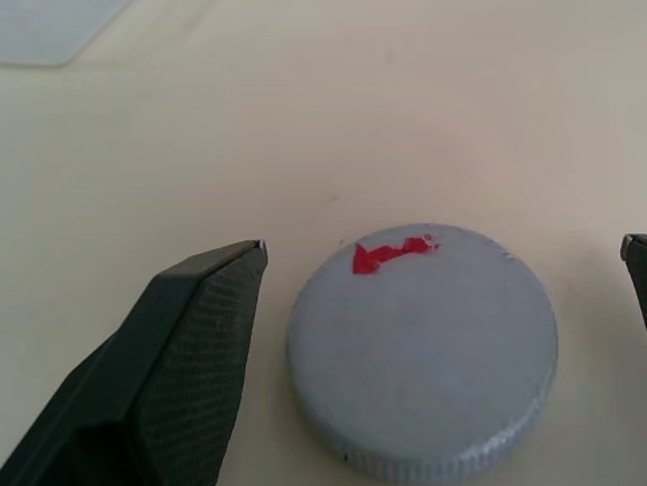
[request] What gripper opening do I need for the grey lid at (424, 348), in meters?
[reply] roughly 0.046 m
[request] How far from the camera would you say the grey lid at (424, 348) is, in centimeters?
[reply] roughly 8.9 cm
